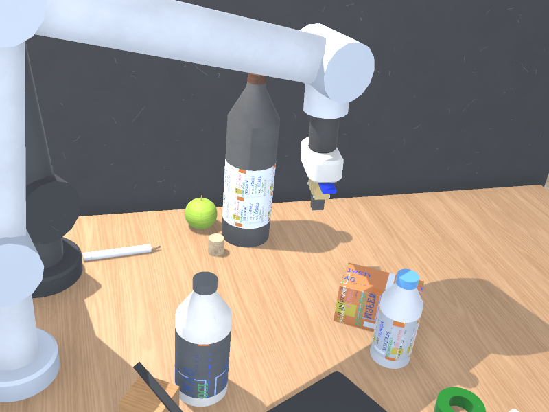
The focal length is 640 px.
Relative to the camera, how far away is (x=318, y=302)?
3.378ft

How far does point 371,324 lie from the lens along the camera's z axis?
3.194ft

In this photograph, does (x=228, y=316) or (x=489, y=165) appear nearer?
(x=228, y=316)

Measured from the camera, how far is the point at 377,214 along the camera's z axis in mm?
1289

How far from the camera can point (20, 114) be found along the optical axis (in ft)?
2.182

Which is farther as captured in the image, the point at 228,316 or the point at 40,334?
the point at 40,334

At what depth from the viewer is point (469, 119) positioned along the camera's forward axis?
4.336 ft

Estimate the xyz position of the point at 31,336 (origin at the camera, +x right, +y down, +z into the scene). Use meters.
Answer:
(-0.306, 0.164, 0.803)

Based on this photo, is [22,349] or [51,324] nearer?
[22,349]

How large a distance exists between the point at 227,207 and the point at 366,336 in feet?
1.093

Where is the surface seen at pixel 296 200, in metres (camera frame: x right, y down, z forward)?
(0.044, -0.011, 1.306)

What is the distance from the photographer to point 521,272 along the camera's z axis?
115.3cm

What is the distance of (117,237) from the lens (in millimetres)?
1140

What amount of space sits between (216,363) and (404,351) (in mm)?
277

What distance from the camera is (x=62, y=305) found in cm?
97.1

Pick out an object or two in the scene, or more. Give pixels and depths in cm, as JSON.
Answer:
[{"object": "marker", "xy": [119, 252], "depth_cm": 108.3}, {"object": "bottle", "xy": [397, 321], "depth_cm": 87.2}]

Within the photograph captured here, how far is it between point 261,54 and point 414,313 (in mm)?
398

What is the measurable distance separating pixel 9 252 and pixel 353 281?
49.3 cm
